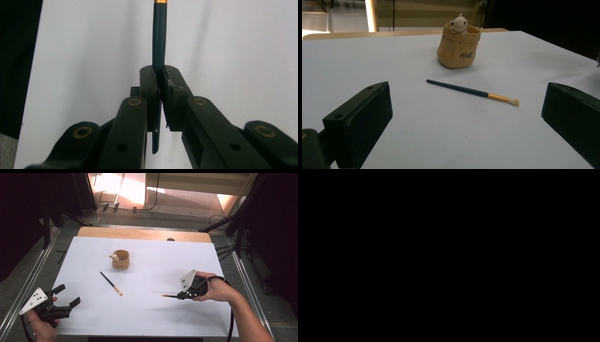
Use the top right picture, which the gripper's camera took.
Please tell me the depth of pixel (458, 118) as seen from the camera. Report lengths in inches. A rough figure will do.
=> 8
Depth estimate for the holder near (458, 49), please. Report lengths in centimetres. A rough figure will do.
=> 30
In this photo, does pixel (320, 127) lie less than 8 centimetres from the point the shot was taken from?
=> Nope.
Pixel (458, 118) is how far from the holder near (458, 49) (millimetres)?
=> 142
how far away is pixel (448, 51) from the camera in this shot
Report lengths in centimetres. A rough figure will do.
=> 30
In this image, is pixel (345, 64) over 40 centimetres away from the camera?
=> Nope.
